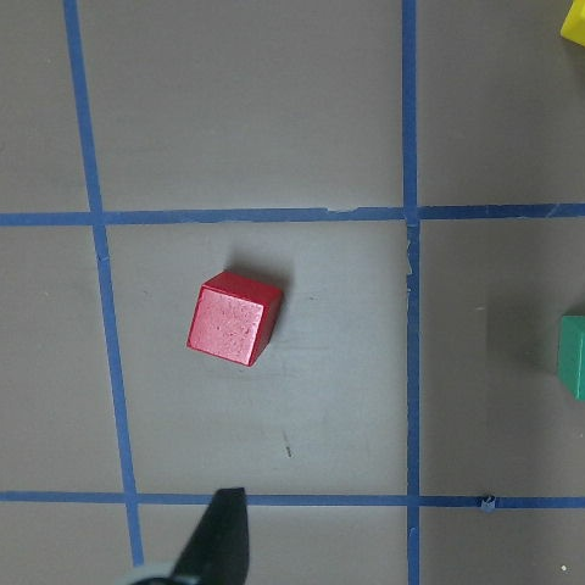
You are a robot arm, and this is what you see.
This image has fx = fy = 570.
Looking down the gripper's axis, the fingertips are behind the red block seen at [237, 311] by 23 centimeters.
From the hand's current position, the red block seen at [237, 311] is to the left.
